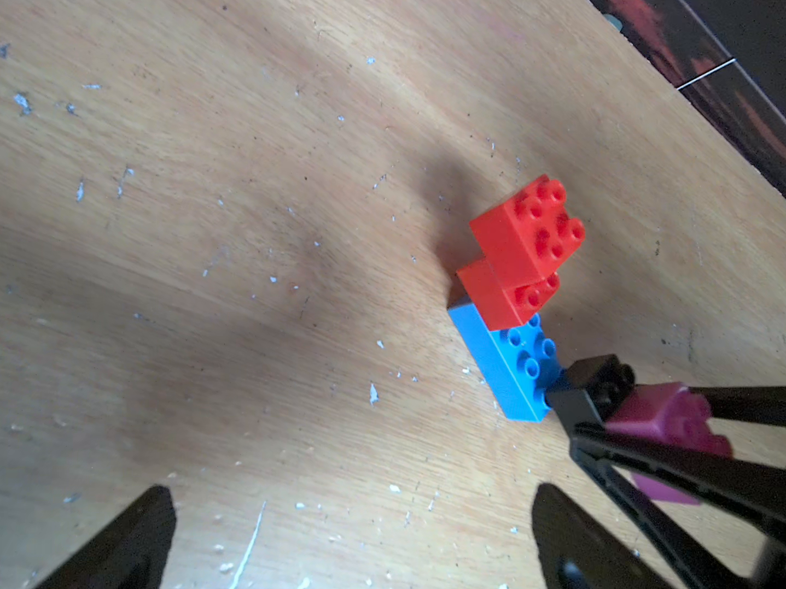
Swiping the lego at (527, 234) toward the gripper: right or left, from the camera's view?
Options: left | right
left
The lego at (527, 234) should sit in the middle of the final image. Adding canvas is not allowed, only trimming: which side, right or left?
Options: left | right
left
